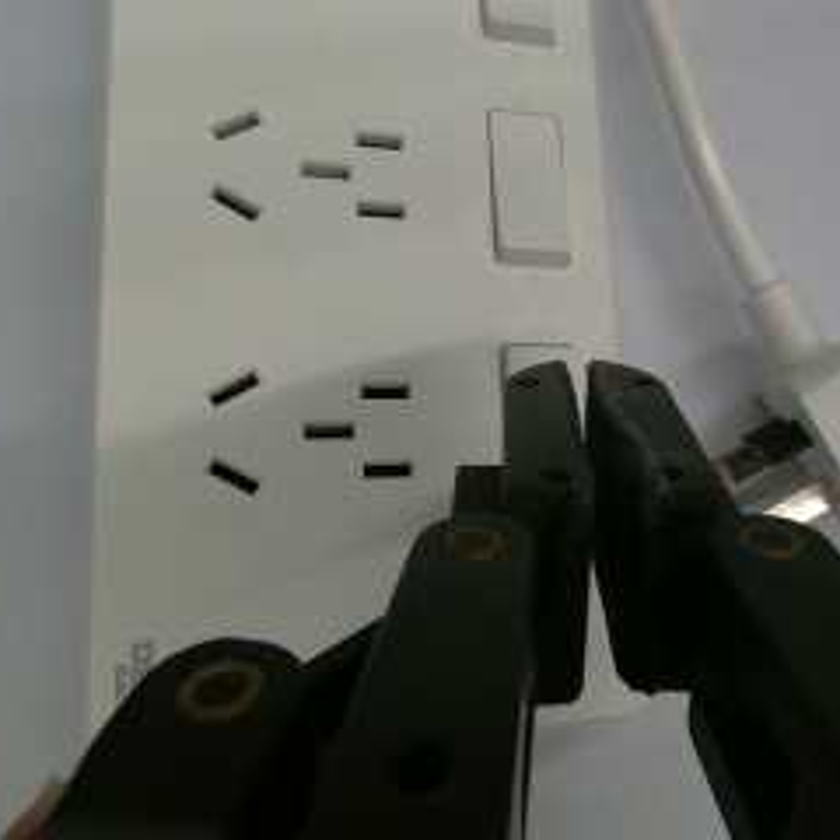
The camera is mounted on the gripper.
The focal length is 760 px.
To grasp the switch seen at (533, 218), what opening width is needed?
13 millimetres

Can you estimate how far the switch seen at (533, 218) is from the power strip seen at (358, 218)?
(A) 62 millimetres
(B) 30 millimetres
(B) 30 millimetres

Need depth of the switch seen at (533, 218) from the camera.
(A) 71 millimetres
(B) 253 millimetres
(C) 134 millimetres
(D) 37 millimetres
(C) 134 millimetres

